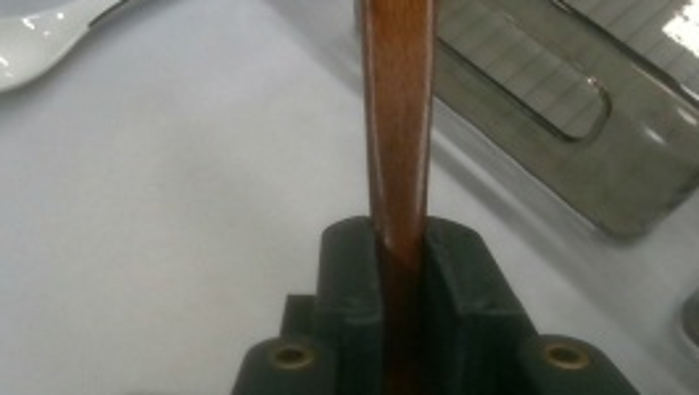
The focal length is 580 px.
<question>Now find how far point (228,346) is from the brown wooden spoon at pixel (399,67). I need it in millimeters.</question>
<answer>140 mm</answer>
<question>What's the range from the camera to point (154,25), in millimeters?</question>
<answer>263 mm</answer>
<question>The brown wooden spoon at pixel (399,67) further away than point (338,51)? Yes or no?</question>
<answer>no</answer>
